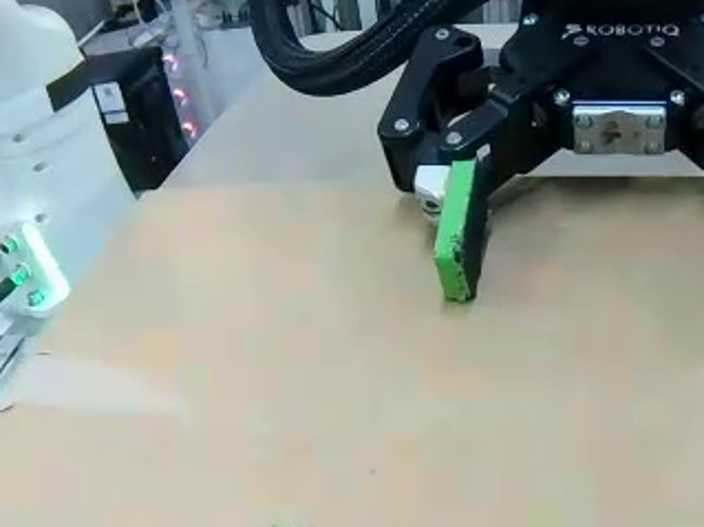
Operator: Looking at this photo, what's the depth of the spot at [495, 217]? Reply in plain English.
Robot: It's about 26.5 centimetres away.
Operator: Looking at this photo, what's the depth of the spot at [508, 203]? Reply in plain English.
Robot: It's about 27.0 centimetres away.
Operator: Looking at this photo, what's the depth of the spot at [120, 422]? Reply in plain English.
Robot: It's about 19.6 centimetres away.
Operator: Looking at this photo, what's the depth of the spot at [226, 1]? Reply in plain English.
Robot: It's about 224.5 centimetres away.
Operator: Looking at this photo, what's the depth of the spot at [683, 87]? Reply in plain English.
Robot: It's about 23.6 centimetres away.
Operator: Looking at this photo, what's the depth of the spot at [148, 217]? Reply in plain English.
Robot: It's about 29.9 centimetres away.
